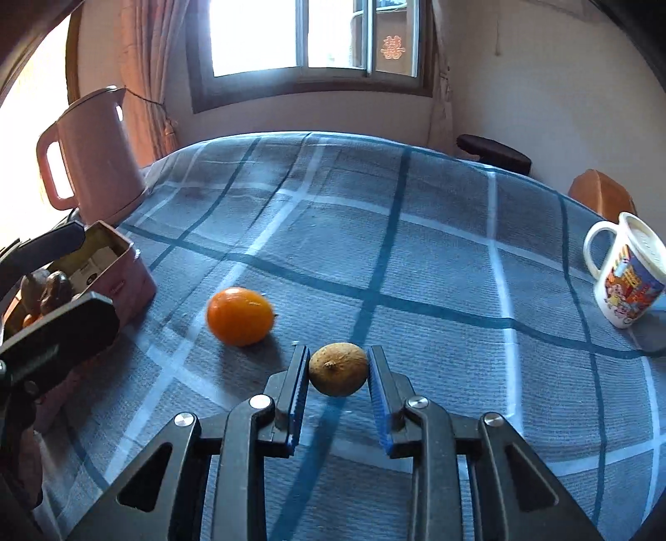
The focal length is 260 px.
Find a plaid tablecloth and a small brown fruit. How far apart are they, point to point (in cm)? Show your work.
Plaid tablecloth: at (437, 258), depth ~ 20.6 cm
Small brown fruit: at (338, 368), depth ~ 10.2 cm
Offset across the image ~ 10.3 cm
Depth offset = 20.6 - 10.2 = 10.4 cm
Straight-line distance = sqrt(offset across the image**2 + depth offset**2) = sqrt(10.3**2 + 10.4**2) = 14.6 cm
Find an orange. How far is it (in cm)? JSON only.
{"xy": [240, 315], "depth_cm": 13.5}
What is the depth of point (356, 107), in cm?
129.3
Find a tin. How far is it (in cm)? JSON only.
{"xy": [125, 266], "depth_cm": 14.5}
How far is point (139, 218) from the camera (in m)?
0.270
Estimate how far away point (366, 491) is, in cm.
9.1
